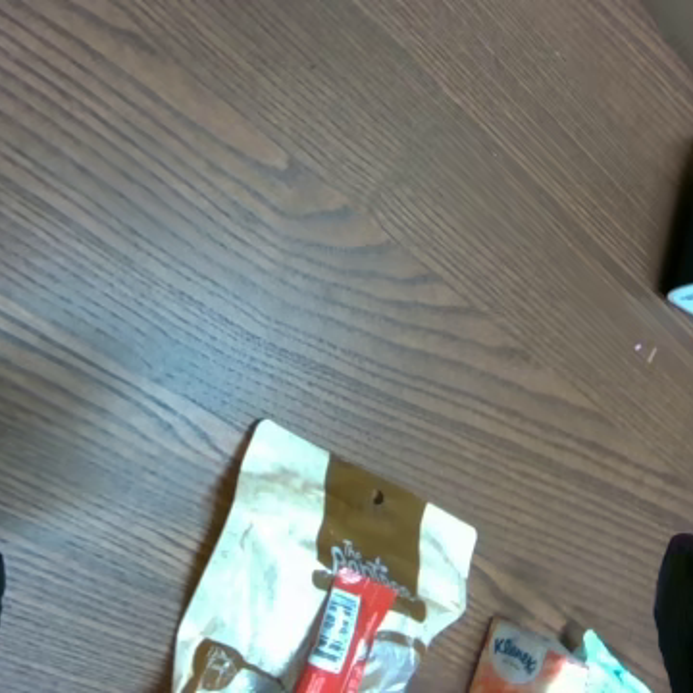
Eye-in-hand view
### Determine the vertical component, in the gripper camera image, of the barcode's offset from the gripper's pointing line.
16.0 cm down in the wrist view.

### What's the forward offset of the barcode from the fingertips along the tool axis?
11.6 cm.

### Need the left-right offset of the barcode wrt the fingertips.
It's 0.6 cm to the right.

### How far are you from the beige snack bag seen at 322,518? Measure from the fingertips.
19.5 cm in a straight line.

